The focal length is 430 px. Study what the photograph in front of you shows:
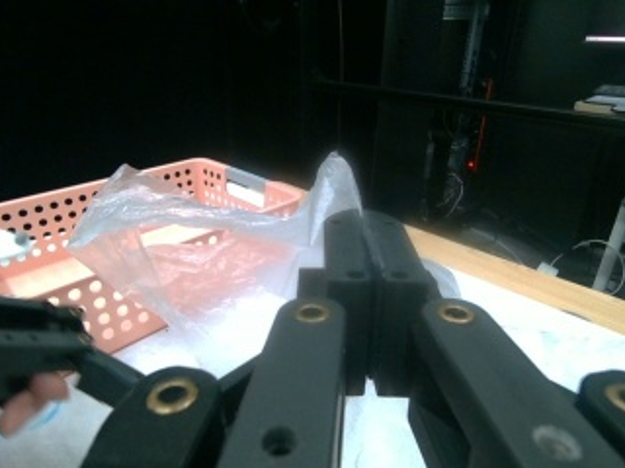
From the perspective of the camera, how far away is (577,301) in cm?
43.8

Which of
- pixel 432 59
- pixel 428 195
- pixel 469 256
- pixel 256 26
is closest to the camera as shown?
pixel 469 256

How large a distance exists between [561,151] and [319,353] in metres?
1.835

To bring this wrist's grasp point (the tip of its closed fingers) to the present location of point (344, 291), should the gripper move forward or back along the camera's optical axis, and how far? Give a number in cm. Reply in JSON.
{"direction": "back", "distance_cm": 3.1}

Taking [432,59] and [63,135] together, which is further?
[432,59]

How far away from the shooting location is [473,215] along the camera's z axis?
198.1 cm

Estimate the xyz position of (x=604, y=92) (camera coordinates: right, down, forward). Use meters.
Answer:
(0.821, -0.398, 1.159)

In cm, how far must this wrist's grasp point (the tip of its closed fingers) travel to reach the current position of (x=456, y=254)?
45.0

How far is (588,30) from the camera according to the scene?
4.201ft

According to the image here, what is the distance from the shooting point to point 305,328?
6.8cm

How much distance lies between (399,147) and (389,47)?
0.362 m

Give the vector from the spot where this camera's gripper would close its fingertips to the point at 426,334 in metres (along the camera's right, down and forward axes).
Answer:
(0.006, 0.010, -0.043)

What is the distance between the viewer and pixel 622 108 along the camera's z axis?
987mm

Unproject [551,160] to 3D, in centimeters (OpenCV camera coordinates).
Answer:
(94.4, -28.9, 163.8)

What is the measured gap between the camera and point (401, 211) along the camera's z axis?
1.739 m

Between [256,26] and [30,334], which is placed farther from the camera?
[256,26]

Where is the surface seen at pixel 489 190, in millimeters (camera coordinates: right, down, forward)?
(819, -203, 1938)

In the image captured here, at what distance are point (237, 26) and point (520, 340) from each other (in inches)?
48.48

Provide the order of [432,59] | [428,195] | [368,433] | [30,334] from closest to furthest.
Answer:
1. [30,334]
2. [368,433]
3. [432,59]
4. [428,195]

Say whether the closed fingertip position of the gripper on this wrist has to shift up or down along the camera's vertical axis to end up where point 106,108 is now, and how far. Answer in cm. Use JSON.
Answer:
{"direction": "up", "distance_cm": 31.6}

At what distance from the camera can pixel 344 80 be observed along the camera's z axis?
59.48 inches

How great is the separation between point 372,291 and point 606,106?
4.037 feet

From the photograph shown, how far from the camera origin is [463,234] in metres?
1.887

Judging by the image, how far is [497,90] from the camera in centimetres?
190.0

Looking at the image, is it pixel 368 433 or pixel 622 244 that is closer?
pixel 368 433

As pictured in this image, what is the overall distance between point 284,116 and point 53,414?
125.5cm

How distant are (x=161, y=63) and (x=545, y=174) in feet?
4.783
